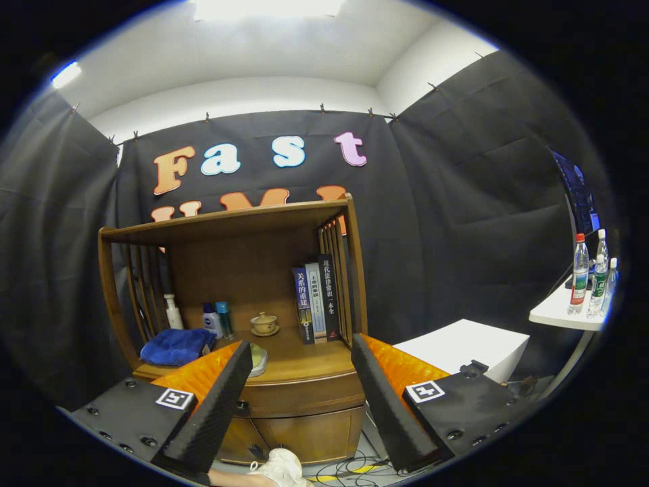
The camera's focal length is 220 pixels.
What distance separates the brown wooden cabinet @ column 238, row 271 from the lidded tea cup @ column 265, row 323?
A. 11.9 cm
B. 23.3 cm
B
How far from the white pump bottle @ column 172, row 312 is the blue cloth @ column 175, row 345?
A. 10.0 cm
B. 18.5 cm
B
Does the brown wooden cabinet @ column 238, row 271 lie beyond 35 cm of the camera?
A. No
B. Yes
B
